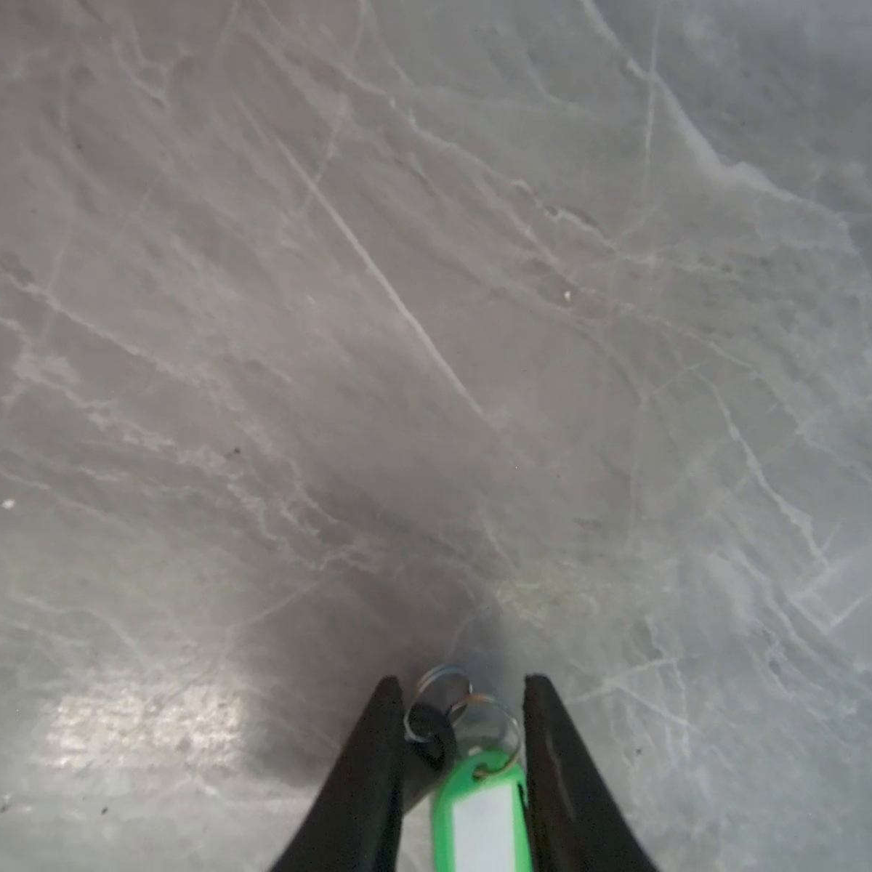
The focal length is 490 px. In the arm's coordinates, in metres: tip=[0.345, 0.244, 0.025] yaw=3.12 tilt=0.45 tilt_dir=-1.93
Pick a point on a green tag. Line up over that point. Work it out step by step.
Green tag: at (481, 807)
Spot straight below the gripper: (449, 665)
Gap right in the picture ≈ 0.007 m
Gap up in the picture ≈ -0.025 m
Picture right, in the arm's axes = (cos(yaw), sin(yaw)) = (cos(3.12), sin(3.12)) = (-1.000, 0.022)
Picture up, in the arm's axes = (-sin(yaw), cos(yaw)) = (-0.022, -1.000)
Move = gap right × picture right + gap up × picture up = 0.007 × (-1.000, 0.022) + (-0.025) × (-0.022, -1.000) = (-0.006, 0.025) m
New position = tip + move = (0.345, 0.244) + (-0.006, 0.025) = (0.339, 0.269) m
Distance to move = √((-0.006)² + 0.025²) = 0.026 m
Lined up before the move (within 0.02 m)? 0.026 ≥ 0.02, so no
